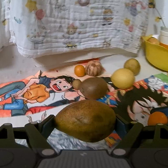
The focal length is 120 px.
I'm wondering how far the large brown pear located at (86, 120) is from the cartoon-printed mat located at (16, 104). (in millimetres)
approximately 217 mm
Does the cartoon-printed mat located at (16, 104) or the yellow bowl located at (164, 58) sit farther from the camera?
the yellow bowl
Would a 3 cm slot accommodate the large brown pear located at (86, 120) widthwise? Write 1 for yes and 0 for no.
0
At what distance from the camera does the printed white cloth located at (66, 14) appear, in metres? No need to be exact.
approximately 0.27 m
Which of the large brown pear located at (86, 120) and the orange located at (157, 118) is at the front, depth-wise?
the large brown pear
